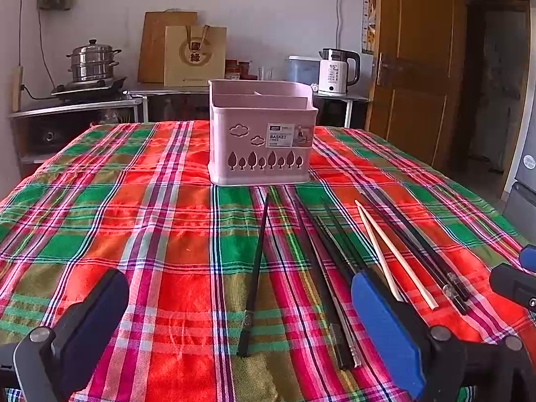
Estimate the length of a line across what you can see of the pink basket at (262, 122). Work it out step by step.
True span: about 14.2 cm
Edge pixels: (210, 132), (313, 134)
Span in the image = sqrt((313 - 210)^2 + (134 - 132)^2) = 103 px
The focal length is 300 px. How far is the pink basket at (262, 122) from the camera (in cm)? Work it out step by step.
Distance = focal length * true span / span in the image = 300 * 14.2 / 103 = 41.4 cm
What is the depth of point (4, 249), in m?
0.240
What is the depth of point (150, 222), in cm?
31.1
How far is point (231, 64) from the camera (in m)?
1.600
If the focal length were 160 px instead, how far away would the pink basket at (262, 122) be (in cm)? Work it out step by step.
Distance = focal length * true span / span in the image = 160 * 14.2 / 103 = 22.1 cm
